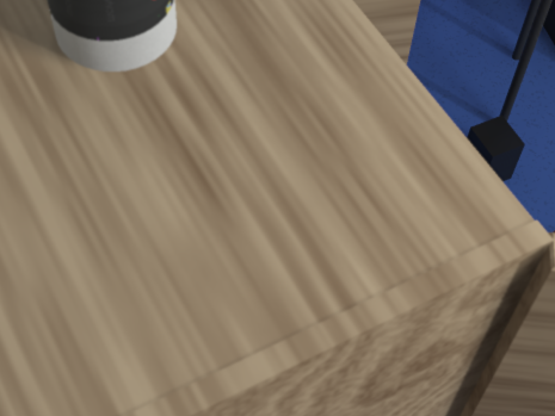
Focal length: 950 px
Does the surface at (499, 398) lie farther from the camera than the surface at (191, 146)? Yes.
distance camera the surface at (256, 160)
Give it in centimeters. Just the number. 30.9
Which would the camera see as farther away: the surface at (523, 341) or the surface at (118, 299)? surface at (523, 341)
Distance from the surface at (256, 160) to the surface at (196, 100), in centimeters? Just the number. 3.2
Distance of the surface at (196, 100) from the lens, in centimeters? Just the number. 32.2
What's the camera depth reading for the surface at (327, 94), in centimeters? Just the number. 32.6
